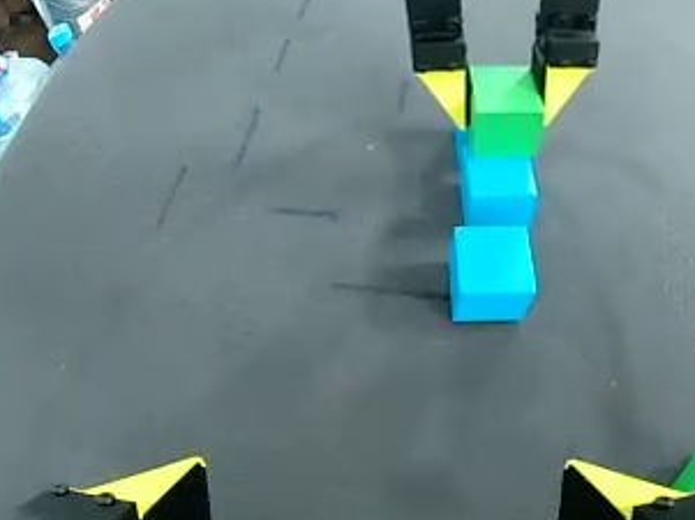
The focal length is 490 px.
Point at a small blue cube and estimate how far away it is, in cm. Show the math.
Location: (490, 269)
Opposite edges: (451, 275), (534, 275)
Size in pixels = 534 − 451 = 83 px
True size ≈ 3.3 cm
Depth = focal length × true size ÷ size in pixels = 490 × 3.3 ÷ 83 = 19.5 cm
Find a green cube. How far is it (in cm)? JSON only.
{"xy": [506, 107], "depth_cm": 18.3}
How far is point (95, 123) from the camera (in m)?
0.277
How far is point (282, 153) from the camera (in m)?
0.252
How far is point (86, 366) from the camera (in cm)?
20.4
